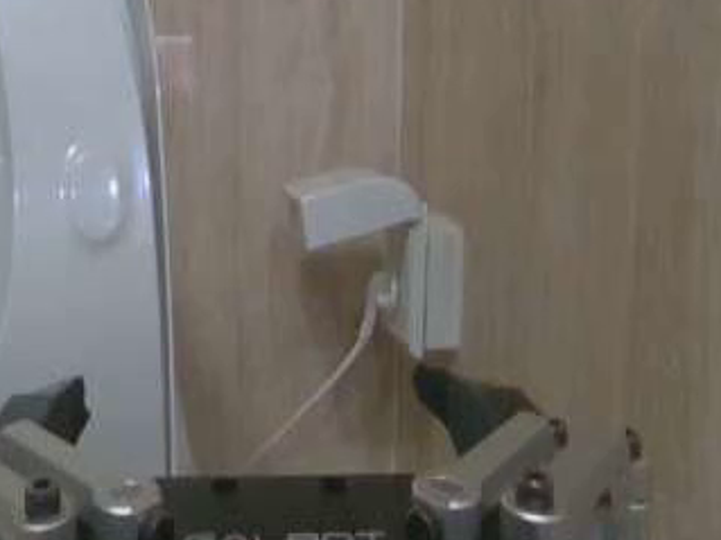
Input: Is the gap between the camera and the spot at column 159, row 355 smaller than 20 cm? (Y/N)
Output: N
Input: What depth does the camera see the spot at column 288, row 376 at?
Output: About 78.2 cm
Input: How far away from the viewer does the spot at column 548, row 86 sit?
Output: About 59.1 cm
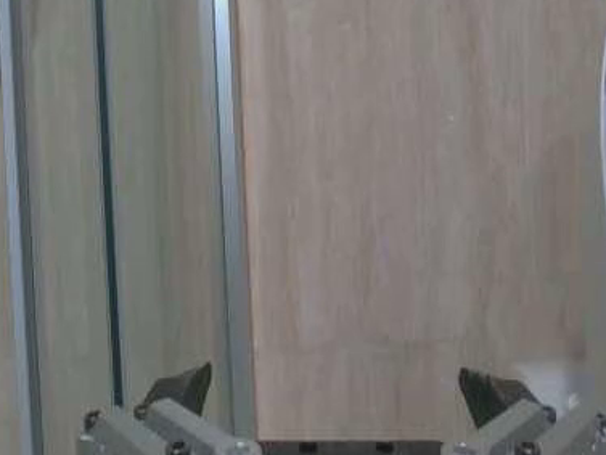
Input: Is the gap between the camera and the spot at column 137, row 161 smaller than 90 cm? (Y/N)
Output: Y
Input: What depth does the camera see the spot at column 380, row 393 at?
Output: About 78.5 cm
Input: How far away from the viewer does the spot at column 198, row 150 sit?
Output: About 74.9 cm
